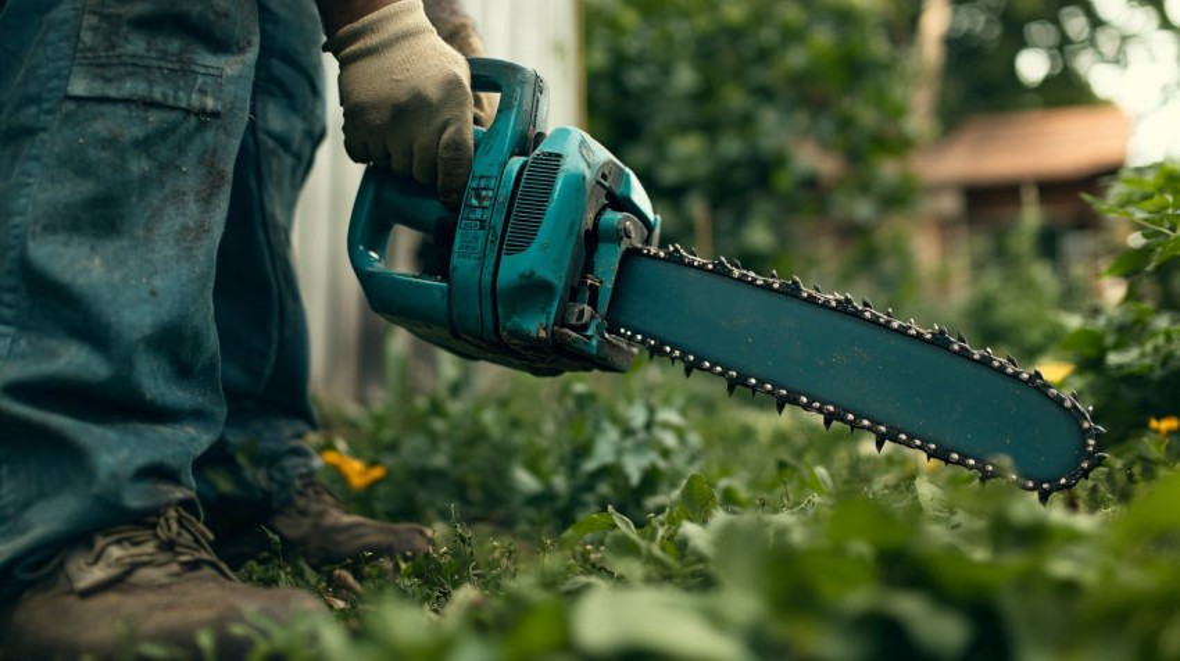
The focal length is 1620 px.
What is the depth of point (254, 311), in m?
1.47
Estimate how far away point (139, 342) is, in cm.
116.7
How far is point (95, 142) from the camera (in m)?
1.18
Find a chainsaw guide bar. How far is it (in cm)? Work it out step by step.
Location: (857, 367)
Edges: (619, 283), (1102, 458)
Size in pixels = √((1102 − 619)² + (458 − 283)²) = 514 px
True size ≈ 40.6 cm
Depth = focal length × true size ÷ size in pixels = 1620 × 40.6 ÷ 514 = 128.0 cm
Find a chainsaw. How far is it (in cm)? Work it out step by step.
Location: (687, 308)
Edges: (360, 186), (1098, 453)
Size in pixels = √((1098 − 360)² + (453 − 186)²) = 785 px
True size ≈ 63.7 cm
Depth = focal length × true size ÷ size in pixels = 1620 × 63.7 ÷ 785 = 131.5 cm
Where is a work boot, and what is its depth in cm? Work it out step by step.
Location: (324, 533)
Edges: (218, 531), (429, 536)
Size in pixels = √((429 − 218)² + (536 − 531)²) = 211 px
True size ≈ 18.8 cm
Depth = focal length × true size ÷ size in pixels = 1620 × 18.8 ÷ 211 = 144.3 cm
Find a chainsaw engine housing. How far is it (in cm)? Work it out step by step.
Location: (510, 240)
Edges: (388, 318), (624, 165)
Size in pixels = √((624 − 388)² + (318 − 165)²) = 281 px
True size ≈ 23.1 cm
Depth = focal length × true size ÷ size in pixels = 1620 × 23.1 ÷ 281 = 133.2 cm
